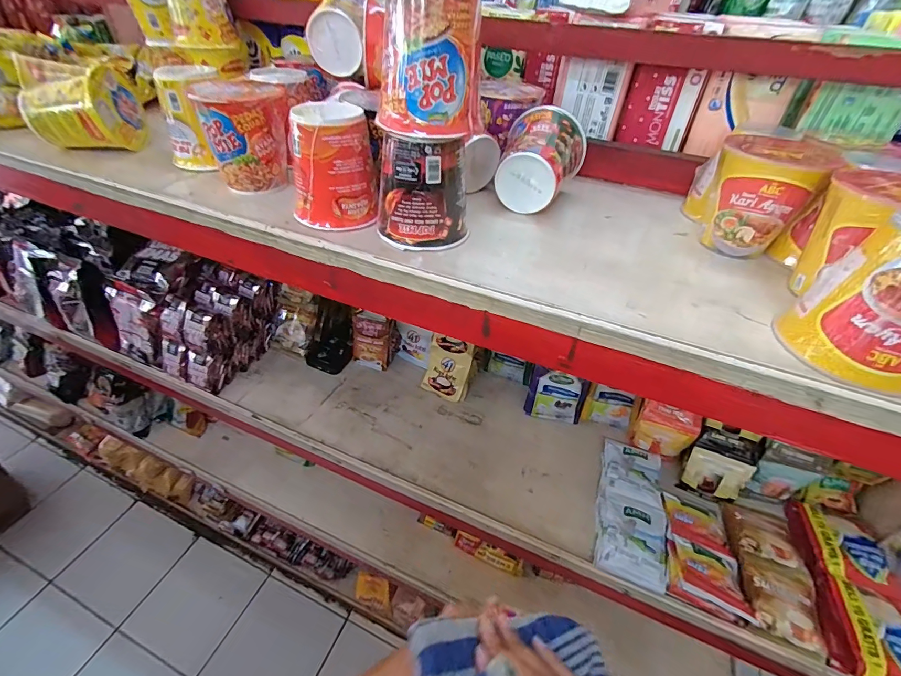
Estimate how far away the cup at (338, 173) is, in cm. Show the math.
Edges: (329, 99), (338, 231)
Real span: about 14.5 cm
Span in pixels = sqrt((338 - 329)^2 + (231 - 99)^2) = 132 px
Focal length: about 410 px
Depth = focal length * real span / span in pixels = 410 * 14.5 / 132 = 45.0 cm
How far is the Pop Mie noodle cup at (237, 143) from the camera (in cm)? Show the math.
Edges: (239, 78), (240, 193)
Real span: about 14.0 cm
Span in pixels = sqrt((240 - 239)^2 + (193 - 78)^2) = 115 px
Depth = focal length * real span / span in pixels = 410 * 14.0 / 115 = 49.9 cm
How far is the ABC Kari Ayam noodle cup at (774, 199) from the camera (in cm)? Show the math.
Edges: (716, 166), (844, 166)
Real span: about 14.3 cm
Span in pixels = 844 - 716 = 128 px
Depth = focal length * real span / span in pixels = 410 * 14.3 / 128 = 45.8 cm
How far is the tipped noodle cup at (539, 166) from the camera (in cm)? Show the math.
Edges: (559, 107), (522, 215)
Real span: about 14.4 cm
Span in pixels = sqrt((559 - 522)^2 + (215 - 107)^2) = 114 px
Depth = focal length * real span / span in pixels = 410 * 14.4 / 114 = 51.8 cm
